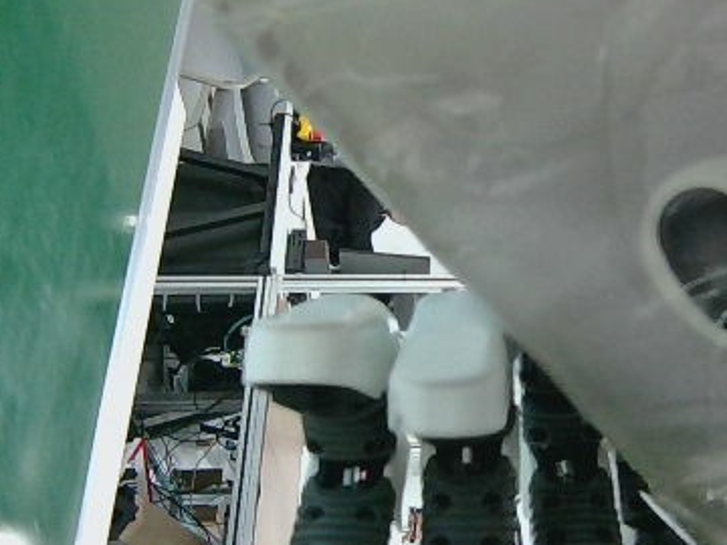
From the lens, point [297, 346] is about 141 millimetres away.
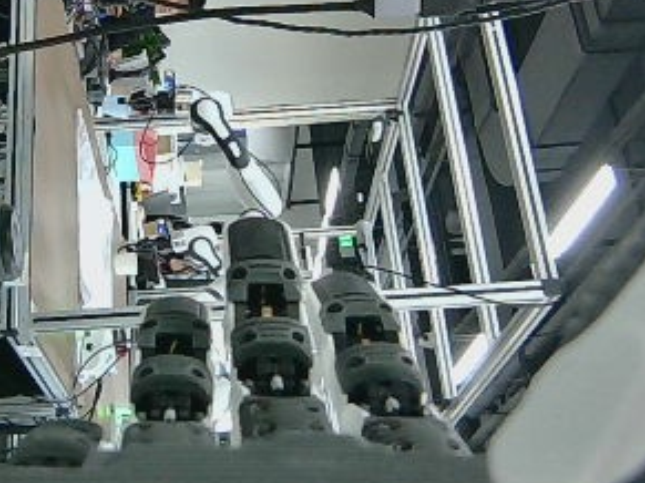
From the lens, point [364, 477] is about 92 millimetres away.
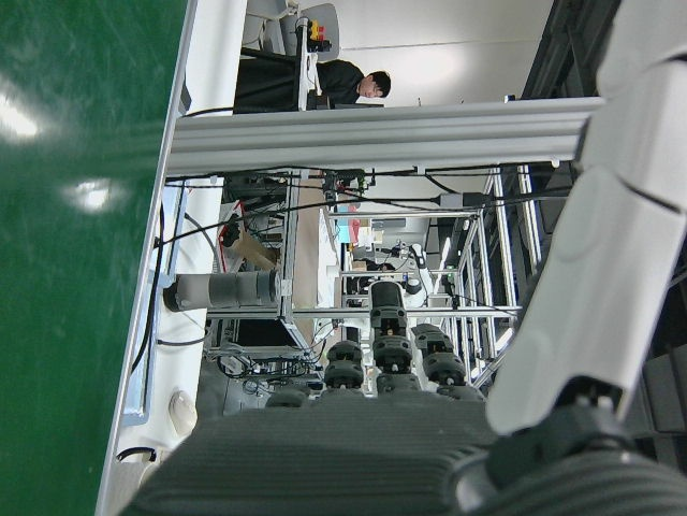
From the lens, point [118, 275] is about 309 millimetres away.
